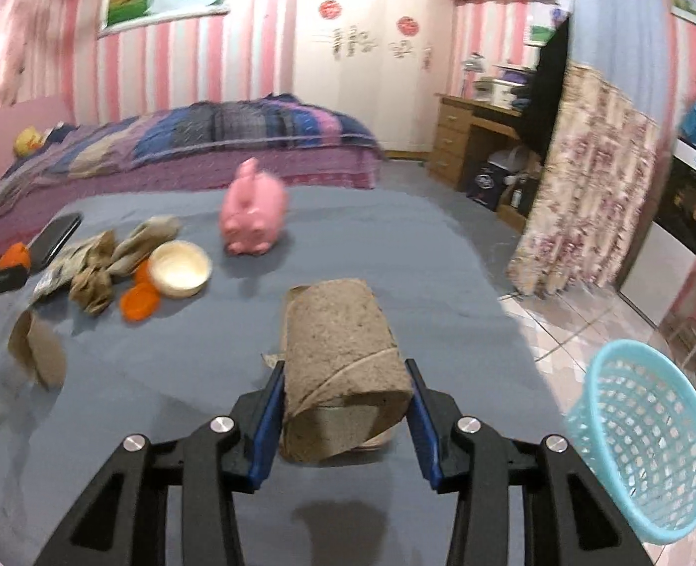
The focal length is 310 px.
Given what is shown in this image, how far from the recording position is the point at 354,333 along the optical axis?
0.10 metres

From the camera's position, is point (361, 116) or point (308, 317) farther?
point (361, 116)

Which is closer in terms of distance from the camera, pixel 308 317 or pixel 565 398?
pixel 308 317

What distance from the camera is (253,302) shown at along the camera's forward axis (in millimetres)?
264

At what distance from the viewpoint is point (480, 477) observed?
5.4cm

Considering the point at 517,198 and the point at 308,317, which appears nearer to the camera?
the point at 308,317

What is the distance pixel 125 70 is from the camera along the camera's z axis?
175.6 centimetres

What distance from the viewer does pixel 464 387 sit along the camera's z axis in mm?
209

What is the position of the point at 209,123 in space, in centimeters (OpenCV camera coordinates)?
(-55.1, -63.8, 101.5)

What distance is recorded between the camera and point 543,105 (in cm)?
115.7

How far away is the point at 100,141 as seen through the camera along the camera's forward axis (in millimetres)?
977

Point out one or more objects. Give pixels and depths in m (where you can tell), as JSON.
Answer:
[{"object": "white lid", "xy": [179, 269], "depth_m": 0.260}, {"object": "pink piggy bank", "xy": [253, 214], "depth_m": 0.293}, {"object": "turquoise mesh basket", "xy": [642, 443]}, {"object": "wide brown cardboard tube", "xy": [338, 344], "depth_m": 0.101}, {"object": "floral curtain", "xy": [587, 184], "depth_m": 0.822}]

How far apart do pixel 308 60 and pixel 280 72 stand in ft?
2.05

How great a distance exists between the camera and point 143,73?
1.87 metres

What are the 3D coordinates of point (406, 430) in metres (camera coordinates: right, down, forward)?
(0.038, 0.095, 0.180)

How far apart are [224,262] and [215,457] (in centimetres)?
27.7

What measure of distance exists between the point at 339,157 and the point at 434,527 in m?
1.25

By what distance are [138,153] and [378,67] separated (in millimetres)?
2229
